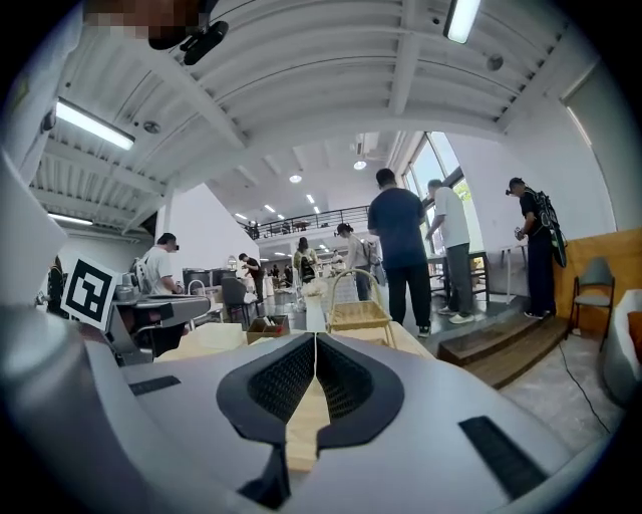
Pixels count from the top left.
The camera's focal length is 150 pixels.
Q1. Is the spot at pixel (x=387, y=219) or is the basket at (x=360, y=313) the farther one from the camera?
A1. the spot at pixel (x=387, y=219)

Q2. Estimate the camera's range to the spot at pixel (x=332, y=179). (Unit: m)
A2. approximately 5.523 m

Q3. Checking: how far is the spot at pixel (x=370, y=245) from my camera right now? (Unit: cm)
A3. approximately 215.9 cm

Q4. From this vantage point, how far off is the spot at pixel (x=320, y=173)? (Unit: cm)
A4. approximately 539.7 cm

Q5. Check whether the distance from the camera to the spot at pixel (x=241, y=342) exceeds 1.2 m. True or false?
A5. false

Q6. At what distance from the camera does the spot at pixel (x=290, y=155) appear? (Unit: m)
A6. approximately 4.188 m

